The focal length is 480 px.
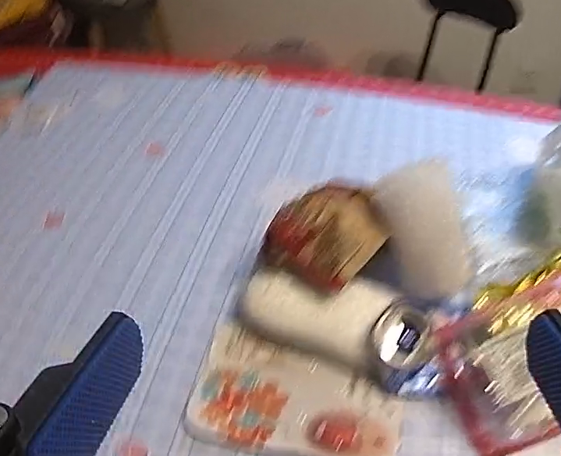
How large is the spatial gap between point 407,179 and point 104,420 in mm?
325

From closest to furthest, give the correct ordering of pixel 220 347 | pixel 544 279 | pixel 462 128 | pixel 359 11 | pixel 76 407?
pixel 76 407, pixel 544 279, pixel 220 347, pixel 462 128, pixel 359 11

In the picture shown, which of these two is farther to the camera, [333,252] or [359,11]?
[359,11]

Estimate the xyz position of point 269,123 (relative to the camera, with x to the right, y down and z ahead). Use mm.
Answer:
(-16, -138, 630)

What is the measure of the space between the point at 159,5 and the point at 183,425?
136.2 centimetres

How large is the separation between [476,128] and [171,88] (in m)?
0.452

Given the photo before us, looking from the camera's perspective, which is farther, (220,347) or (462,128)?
(462,128)

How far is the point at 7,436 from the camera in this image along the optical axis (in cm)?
7.0

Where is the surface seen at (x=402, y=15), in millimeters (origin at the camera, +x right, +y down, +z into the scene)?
(366, -648, 1332)

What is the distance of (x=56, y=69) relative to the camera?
2.520ft

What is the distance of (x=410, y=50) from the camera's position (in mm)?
1417

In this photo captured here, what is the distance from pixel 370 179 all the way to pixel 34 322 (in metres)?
0.400

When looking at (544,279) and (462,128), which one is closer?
(544,279)

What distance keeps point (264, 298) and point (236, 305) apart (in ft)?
0.150

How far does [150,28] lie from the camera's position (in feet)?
4.527

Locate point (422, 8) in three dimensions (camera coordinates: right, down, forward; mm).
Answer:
(423, -665, 1304)

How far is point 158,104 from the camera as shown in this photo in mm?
671

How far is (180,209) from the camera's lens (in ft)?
1.731

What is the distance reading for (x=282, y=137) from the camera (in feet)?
1.995

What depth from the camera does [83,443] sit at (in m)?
0.087

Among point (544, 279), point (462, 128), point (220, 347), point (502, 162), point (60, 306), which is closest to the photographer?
point (544, 279)

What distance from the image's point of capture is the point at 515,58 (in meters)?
1.390

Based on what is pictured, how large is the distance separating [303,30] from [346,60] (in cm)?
17.3
